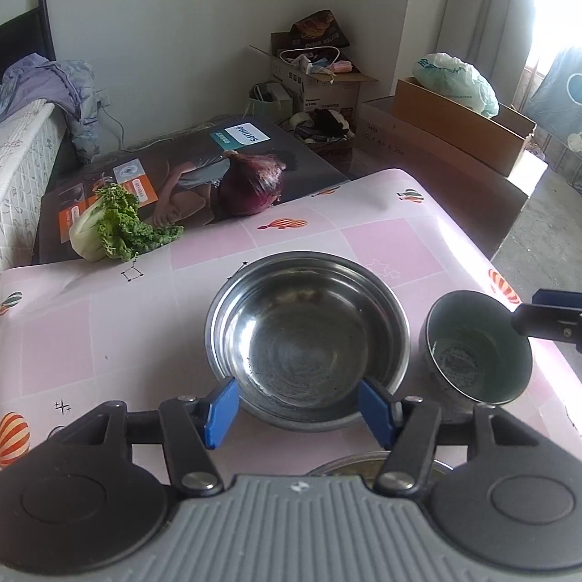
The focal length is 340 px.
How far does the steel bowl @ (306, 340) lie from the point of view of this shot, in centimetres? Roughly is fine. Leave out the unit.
31
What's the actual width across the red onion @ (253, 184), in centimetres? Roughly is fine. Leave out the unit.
9
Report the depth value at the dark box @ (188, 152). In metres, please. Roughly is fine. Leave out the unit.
0.60
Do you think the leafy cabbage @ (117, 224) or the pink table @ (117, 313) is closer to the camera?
pink table
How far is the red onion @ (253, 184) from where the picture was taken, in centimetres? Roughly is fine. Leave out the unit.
43
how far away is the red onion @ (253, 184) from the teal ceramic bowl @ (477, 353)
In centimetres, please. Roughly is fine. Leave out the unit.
35
